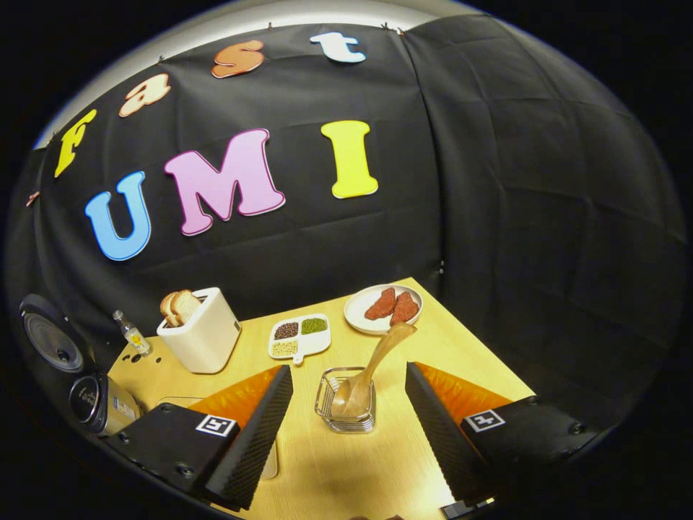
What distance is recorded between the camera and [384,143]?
729 mm

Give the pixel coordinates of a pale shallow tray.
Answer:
[268,462]

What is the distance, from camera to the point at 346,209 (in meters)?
0.76

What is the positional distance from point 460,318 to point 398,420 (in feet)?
2.54

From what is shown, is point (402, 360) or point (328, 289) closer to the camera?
point (402, 360)

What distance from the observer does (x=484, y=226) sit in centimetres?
74.6

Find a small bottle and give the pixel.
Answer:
(131, 334)

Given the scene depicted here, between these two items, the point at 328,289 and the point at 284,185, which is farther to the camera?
the point at 328,289

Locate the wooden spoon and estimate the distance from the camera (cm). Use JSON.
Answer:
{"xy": [373, 365], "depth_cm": 26.9}

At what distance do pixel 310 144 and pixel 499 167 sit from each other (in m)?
0.65

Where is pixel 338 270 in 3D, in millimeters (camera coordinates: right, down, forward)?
(-26, 41, 810)

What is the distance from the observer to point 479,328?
0.84 metres

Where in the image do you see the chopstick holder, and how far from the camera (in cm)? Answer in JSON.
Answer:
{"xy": [356, 425], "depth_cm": 24.7}

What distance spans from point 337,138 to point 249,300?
0.68m

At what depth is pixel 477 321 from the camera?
0.84 meters

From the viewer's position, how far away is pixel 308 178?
685 millimetres

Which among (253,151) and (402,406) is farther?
(253,151)

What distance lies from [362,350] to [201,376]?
41.5 centimetres

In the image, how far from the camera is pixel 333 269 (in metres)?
0.80

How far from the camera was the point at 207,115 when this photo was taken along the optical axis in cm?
49.4

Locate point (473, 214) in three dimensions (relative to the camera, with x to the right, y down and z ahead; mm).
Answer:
(484, -200, 774)
